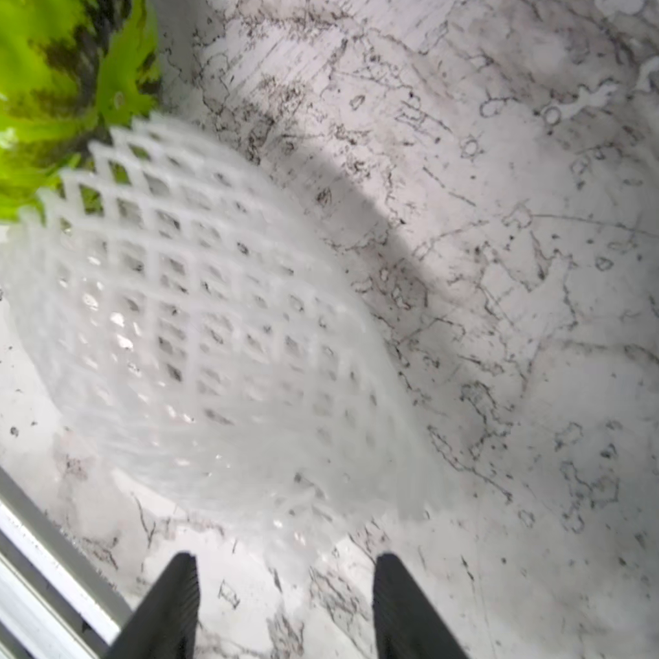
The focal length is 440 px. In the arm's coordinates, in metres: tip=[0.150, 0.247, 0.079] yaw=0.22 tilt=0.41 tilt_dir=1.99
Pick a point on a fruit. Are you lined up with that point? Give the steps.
Fruit: at (3, 55)
Spot straight below the gripper: (306, 469)
Offset right in the picture ≈ -0.061 m
Offset up in the picture ≈ 0.105 m
Picture right, in the arm's axes = (cos(yaw), sin(yaw)) = (cos(0.22), sin(0.22)) = (0.976, 0.218)
Picture up, in the arm's axes = (-sin(yaw), cos(yaw)) = (-0.218, 0.976)
Move = offset right * picture right + offset up * picture up = -0.061 * (0.976, 0.218) + 0.105 * (-0.218, 0.976) = (-0.082, 0.089) m
New position = tip + move = (0.150, 0.247) + (-0.082, 0.089) = (0.068, 0.336) m
Distance to move = sqrt((-0.082)^2 + 0.089^2) = 0.121 m
Lined up (within 0.02 m)? 0.121 >= 0.02, so no
